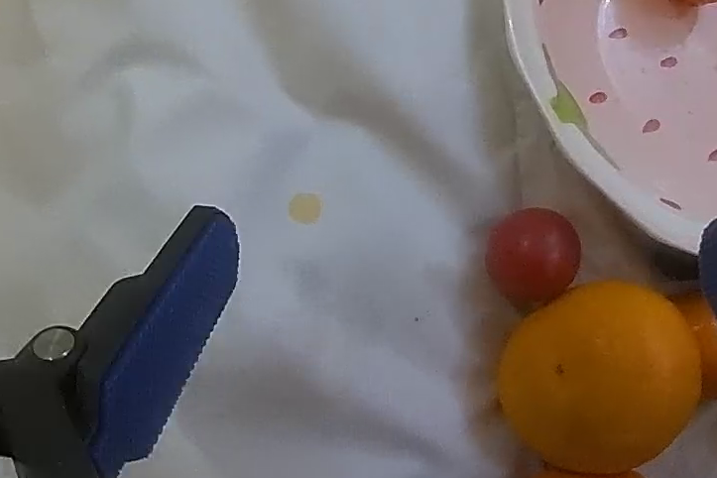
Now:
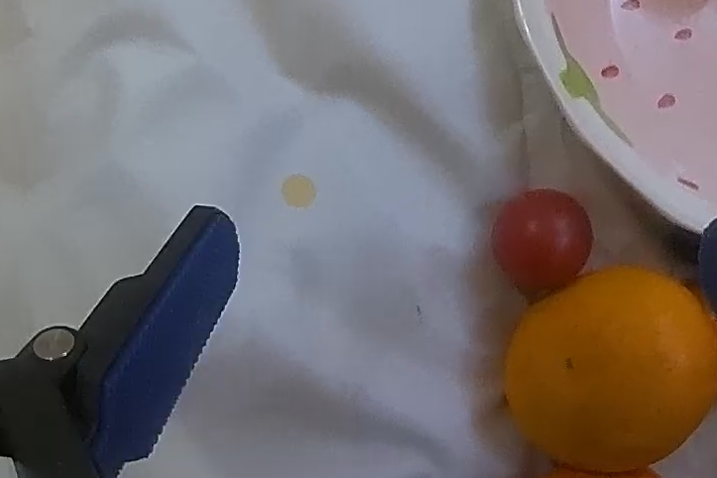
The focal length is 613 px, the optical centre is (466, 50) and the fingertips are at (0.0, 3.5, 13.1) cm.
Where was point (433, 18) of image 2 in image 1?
[432, 46]
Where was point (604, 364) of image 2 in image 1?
[593, 369]
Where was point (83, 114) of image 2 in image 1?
[99, 132]
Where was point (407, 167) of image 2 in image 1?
[406, 186]
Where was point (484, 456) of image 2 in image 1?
[478, 459]
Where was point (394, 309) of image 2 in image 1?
[393, 320]
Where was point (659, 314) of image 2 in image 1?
[646, 324]
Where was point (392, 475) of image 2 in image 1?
[390, 476]
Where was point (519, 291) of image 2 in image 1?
[511, 303]
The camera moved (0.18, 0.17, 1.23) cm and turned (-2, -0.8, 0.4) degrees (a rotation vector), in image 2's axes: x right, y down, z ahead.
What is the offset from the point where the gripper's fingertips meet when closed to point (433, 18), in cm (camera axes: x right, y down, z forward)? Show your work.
Same point in image 1: (432, 46)
Lens distortion: small
Corrected for the turn = (432, 46) rotated by (2, 0.8, -0.4) degrees = (440, 25)
Parallax in x = 440 − 433 = 7 px, too small to triangulate
Estimated depth ≈ 19.9 cm
Right of the camera = (x − centre x) × depth ÷ focal length = (433 − 466) × 19.9 ÷ 613 = -1.1 cm
Down from the camera = (y − centre y) × depth ÷ focal length = (18 − 50) × 19.9 ÷ 613 = -1.0 cm
Offset = (right, down, depth) − fingertips = (-1.1, -1.0, 19.9) − (0.0, 3.5, 13.1) = (-1.1, -4.5, 6.8) cm
Between the fingers? no
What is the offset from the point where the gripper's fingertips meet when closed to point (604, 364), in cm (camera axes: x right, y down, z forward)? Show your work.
Same point in image 1: (593, 369)
Lens distortion: too large to triangulate
Estimated depth ≈ 14.2 cm
Right of the camera ≈ 3.6 cm
Down from the camera ≈ 8.2 cm
Offset = (right, down, depth) − fingertips = (3.6, 8.2, 14.2) − (0.0, 3.5, 13.1) = (3.6, 4.7, 1.1) cm
Between the fingers? no
